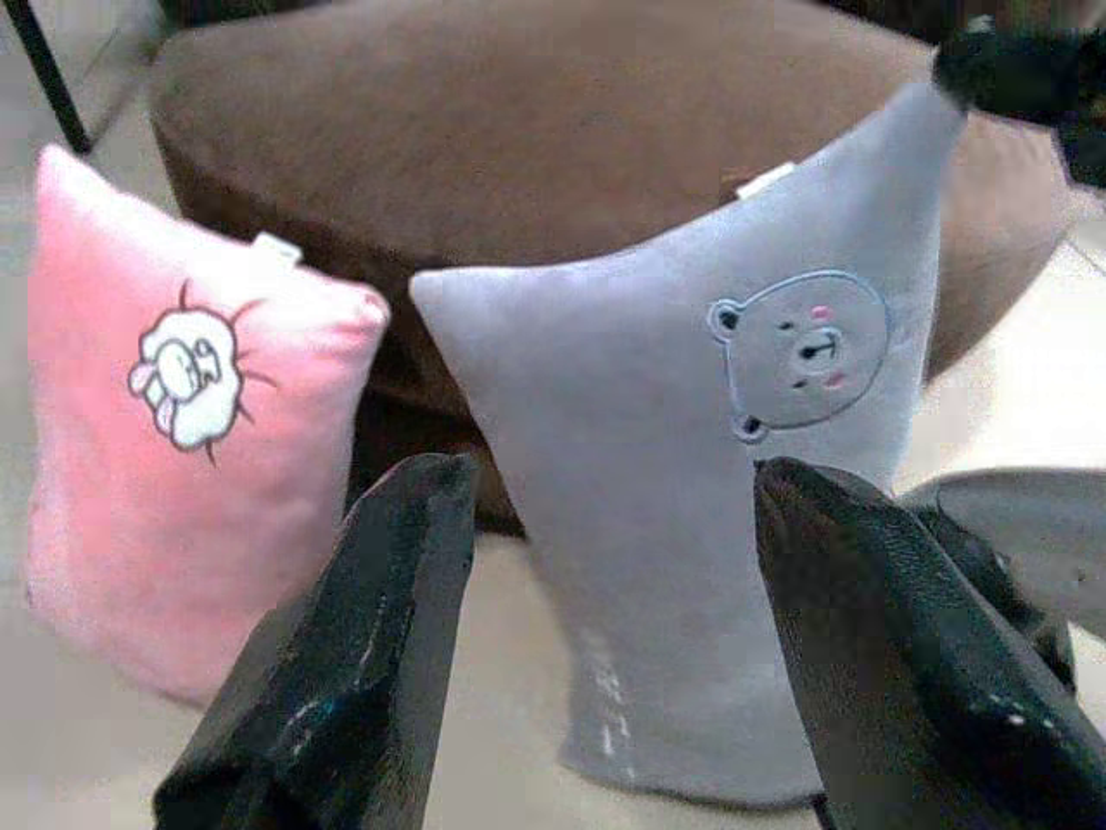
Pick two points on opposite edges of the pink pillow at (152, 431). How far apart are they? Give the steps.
True size ≈ 21.4 cm
Endpoints: (34, 403), (345, 477)
Apparent size = √((345 - 34)² + (477 - 403)²) = 320 px
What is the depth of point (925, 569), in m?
0.068
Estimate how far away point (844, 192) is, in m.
0.318
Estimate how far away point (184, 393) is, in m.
0.409
